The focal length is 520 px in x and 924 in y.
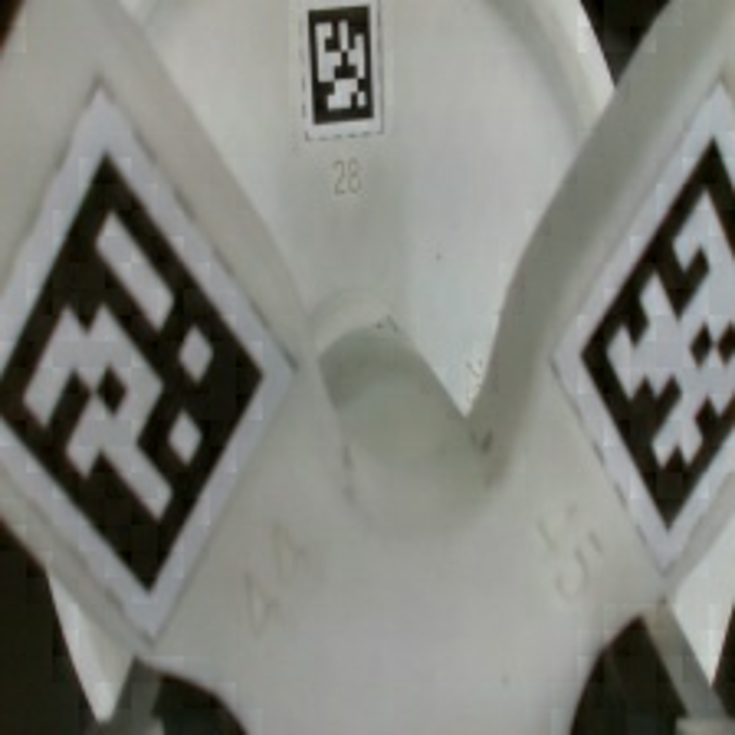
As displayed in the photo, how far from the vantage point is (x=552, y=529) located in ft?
0.18

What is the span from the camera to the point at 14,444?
0.04 metres

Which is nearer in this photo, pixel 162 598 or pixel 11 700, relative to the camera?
pixel 162 598

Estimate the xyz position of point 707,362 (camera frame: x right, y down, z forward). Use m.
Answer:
(0.033, 0.000, 0.051)

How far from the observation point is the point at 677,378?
5.1 centimetres

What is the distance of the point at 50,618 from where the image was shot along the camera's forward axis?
179 millimetres

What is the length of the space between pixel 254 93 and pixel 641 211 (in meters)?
0.11

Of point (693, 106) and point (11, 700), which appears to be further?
point (11, 700)

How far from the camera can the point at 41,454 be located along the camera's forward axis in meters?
0.04

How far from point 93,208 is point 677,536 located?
59 millimetres

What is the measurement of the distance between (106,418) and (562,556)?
0.04 meters

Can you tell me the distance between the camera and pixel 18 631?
17.8cm

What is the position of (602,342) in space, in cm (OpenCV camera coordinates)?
(2.2, -0.1, 5.0)

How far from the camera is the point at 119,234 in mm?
42

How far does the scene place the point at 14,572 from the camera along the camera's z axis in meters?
0.18

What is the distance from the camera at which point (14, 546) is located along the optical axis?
17.6 cm

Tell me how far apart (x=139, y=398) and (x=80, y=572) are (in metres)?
0.01

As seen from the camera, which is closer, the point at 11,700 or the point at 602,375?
the point at 602,375

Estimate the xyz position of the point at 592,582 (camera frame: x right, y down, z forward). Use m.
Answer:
(0.024, 0.013, 0.056)
